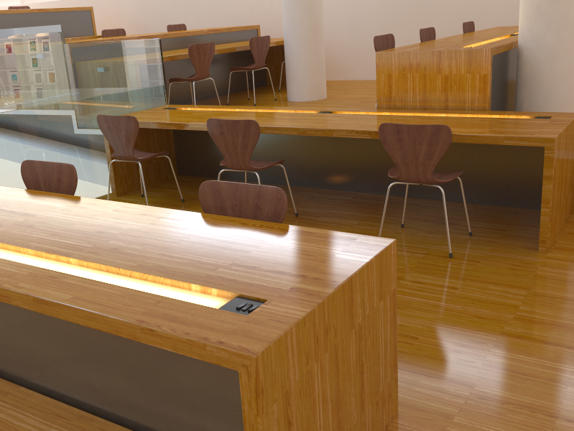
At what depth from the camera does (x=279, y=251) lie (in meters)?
1.88

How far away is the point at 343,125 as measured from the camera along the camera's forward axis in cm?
386

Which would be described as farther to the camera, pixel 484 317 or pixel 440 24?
pixel 440 24

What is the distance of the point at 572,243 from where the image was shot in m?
3.43

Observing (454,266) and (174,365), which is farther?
(454,266)

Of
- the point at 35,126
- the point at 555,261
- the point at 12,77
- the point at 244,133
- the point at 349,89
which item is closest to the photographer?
the point at 555,261

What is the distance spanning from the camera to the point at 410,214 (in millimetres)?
4073

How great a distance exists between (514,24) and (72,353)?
269 inches

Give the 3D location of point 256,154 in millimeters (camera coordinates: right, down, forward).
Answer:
(-244, -484, 5010)

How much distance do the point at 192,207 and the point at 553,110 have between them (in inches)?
99.4

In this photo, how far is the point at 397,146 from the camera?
332 cm

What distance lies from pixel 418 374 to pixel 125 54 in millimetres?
4132

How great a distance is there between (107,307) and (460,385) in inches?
50.7

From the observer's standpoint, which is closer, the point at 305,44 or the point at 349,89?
the point at 305,44

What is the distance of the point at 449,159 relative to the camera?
4207mm

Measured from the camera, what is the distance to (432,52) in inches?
162

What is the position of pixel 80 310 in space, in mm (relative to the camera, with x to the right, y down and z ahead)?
(-515, 238, 1577)

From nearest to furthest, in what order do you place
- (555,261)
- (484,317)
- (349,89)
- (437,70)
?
1. (484,317)
2. (555,261)
3. (437,70)
4. (349,89)

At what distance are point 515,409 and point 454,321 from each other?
62 cm

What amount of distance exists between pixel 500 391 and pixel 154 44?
13.5 feet

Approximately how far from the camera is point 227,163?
12.9ft

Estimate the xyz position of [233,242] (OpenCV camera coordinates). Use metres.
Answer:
(-0.17, 0.08, 1.97)

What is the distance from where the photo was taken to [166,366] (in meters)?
1.48
